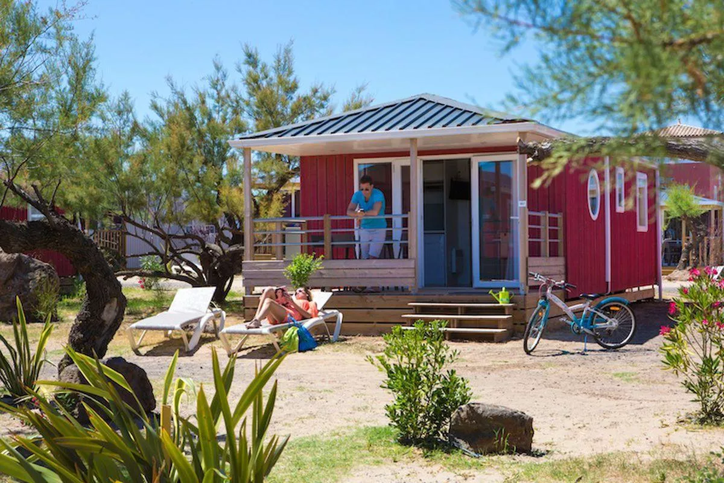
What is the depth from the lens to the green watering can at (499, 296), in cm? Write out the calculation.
Edges: (488, 293), (510, 293)
Physical size parallel to the image plane ~ 29.6 cm
Apparent size = 510 - 488 = 22 px
Focal length ~ 880 px
Depth = focal length * physical size / apparent size = 880 * 29.6 / 22 = 1184.0 cm
